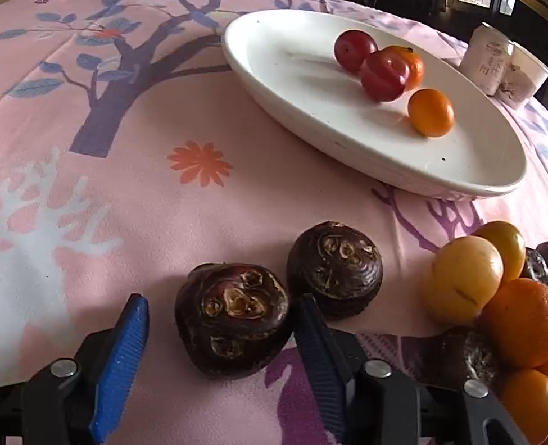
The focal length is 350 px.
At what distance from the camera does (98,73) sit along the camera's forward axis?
212 mm

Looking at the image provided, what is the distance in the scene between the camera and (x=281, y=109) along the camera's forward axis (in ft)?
0.55

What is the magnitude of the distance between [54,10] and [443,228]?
0.45 m

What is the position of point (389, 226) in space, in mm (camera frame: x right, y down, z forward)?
(63, 2, 179)

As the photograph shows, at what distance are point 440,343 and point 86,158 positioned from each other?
19.0 cm

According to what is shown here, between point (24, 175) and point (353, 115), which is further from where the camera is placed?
point (353, 115)

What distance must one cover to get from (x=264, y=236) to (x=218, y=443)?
9.0cm

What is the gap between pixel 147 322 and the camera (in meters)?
0.11

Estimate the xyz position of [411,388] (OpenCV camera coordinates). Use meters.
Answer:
(0.034, 0.039, 0.071)

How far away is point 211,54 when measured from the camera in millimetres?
255

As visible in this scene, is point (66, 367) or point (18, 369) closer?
point (66, 367)

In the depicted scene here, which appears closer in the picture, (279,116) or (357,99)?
(279,116)

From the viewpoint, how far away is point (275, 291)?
113mm

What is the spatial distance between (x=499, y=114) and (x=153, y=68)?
30.5 centimetres

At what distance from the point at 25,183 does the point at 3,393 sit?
11.5 cm

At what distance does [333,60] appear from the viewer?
0.29 metres

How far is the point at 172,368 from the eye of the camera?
110 millimetres

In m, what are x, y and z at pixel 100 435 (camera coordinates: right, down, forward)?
(-0.036, 0.048, 0.058)

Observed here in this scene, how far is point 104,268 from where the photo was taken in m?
0.13

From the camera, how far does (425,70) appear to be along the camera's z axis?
1.029 feet

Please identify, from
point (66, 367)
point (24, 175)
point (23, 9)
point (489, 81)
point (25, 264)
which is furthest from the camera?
point (489, 81)

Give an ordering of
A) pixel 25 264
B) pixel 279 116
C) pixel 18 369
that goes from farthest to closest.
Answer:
pixel 279 116
pixel 25 264
pixel 18 369
